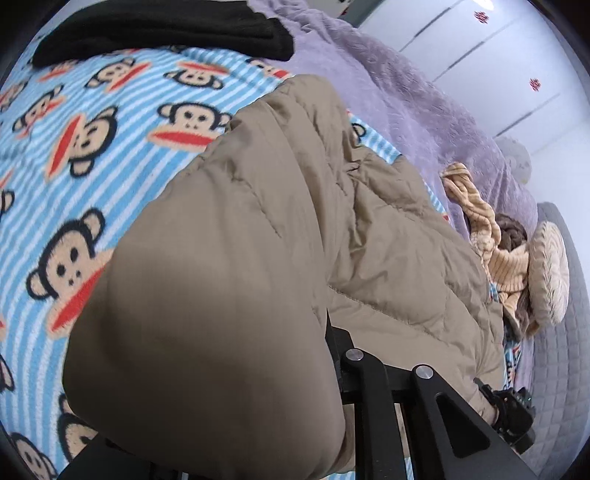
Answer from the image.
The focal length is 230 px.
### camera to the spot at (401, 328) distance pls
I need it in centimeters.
14.2 centimeters.

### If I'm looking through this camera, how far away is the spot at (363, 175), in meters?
0.195 meters.

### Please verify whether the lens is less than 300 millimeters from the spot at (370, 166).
Yes.

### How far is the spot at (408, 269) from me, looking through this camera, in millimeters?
158 millimeters.

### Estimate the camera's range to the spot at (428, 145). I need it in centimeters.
54.0 centimeters.

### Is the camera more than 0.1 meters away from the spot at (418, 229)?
Yes.

